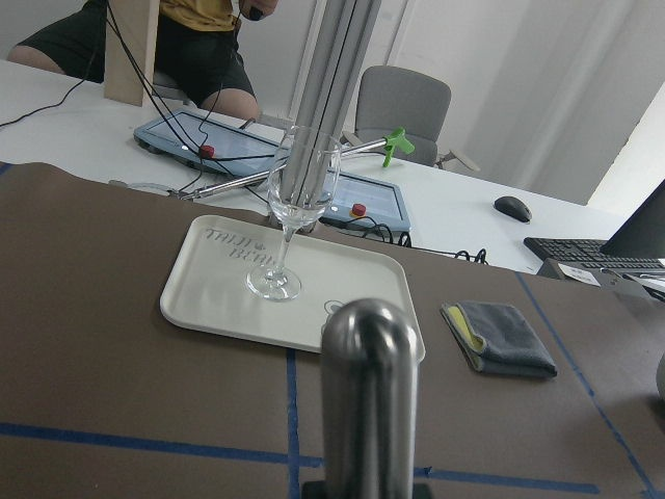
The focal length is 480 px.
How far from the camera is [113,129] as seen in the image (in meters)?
1.094

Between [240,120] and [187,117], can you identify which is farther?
[240,120]

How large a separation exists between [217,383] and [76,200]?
347 millimetres

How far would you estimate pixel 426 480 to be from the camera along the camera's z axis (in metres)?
0.441

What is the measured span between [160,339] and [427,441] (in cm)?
28.5

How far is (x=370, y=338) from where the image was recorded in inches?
4.09

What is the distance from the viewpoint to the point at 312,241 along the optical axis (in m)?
0.713

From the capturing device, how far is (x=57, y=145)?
0.968 m

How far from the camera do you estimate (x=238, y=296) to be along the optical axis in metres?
0.572

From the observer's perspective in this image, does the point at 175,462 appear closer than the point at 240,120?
Yes

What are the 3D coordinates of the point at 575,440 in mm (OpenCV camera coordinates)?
(270, 210, 538)

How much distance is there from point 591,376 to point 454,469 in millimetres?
300

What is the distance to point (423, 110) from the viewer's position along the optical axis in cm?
210.9

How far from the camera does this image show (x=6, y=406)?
1.262ft

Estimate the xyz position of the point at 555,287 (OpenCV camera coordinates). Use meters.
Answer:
(0.382, 0.060, 0.831)

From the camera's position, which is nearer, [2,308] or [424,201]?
[2,308]

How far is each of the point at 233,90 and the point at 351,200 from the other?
1.970 ft

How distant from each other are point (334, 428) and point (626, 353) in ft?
2.491

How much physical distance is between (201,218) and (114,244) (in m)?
0.120

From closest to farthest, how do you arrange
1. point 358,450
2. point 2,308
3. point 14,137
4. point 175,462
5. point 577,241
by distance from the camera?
point 358,450, point 175,462, point 2,308, point 14,137, point 577,241

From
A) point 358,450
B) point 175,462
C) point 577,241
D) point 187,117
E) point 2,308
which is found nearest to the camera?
point 358,450

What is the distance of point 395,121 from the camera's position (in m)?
2.086

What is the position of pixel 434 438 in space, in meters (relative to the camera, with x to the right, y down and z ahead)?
(0.102, 0.186, 0.484)
